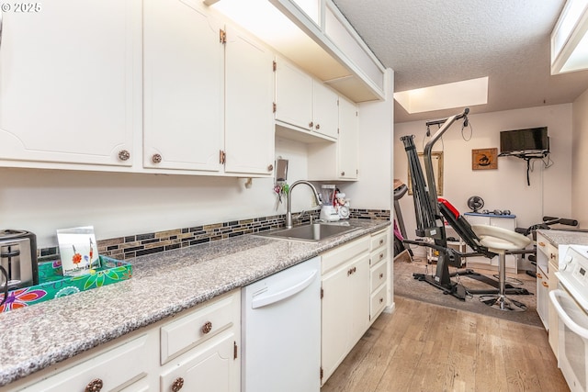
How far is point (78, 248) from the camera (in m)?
1.025
